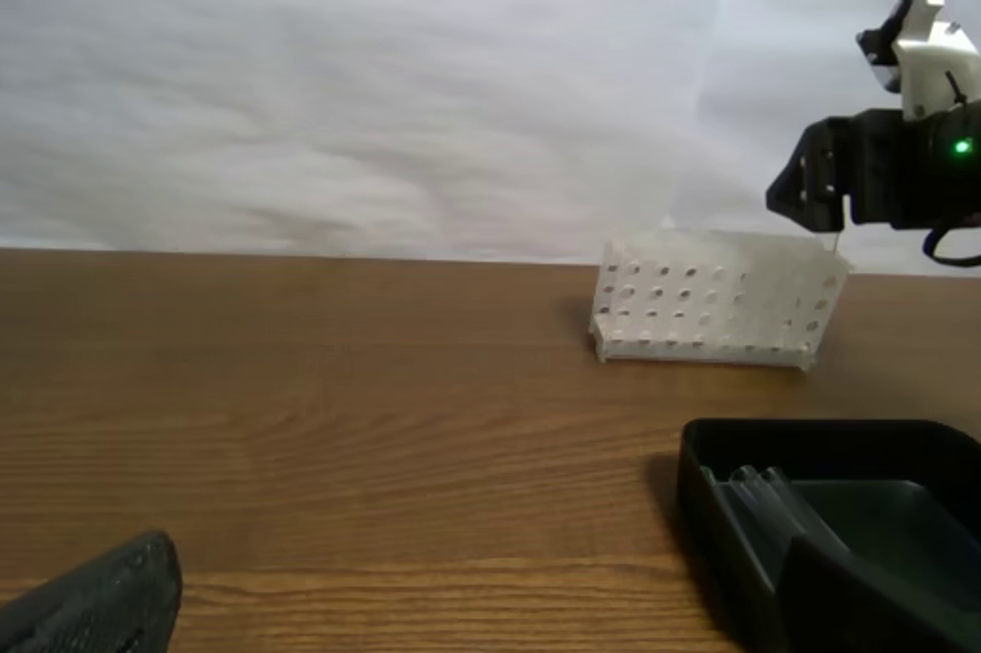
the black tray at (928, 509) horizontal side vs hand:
right
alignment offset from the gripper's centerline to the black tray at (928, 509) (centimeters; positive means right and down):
[26.7, 17.8]
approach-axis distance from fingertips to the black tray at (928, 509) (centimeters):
22.1
